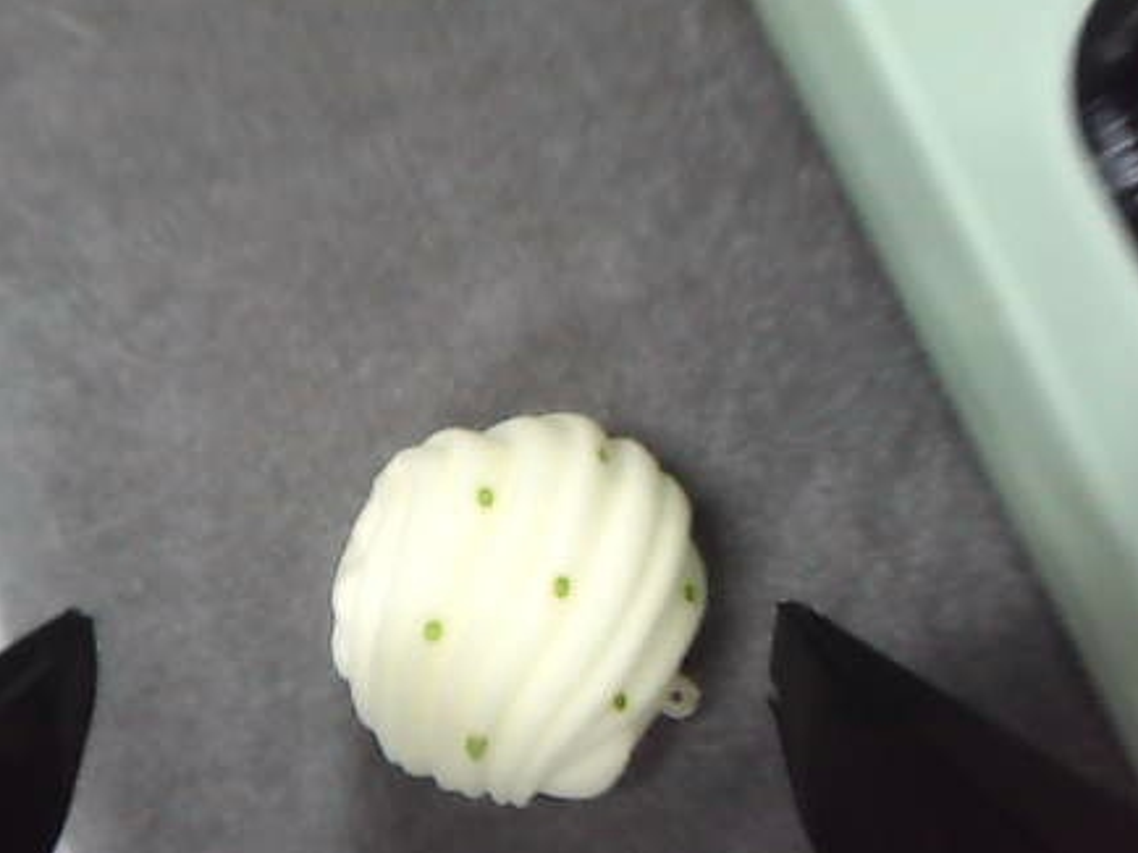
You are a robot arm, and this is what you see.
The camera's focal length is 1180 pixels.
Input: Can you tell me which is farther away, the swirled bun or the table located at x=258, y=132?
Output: the table
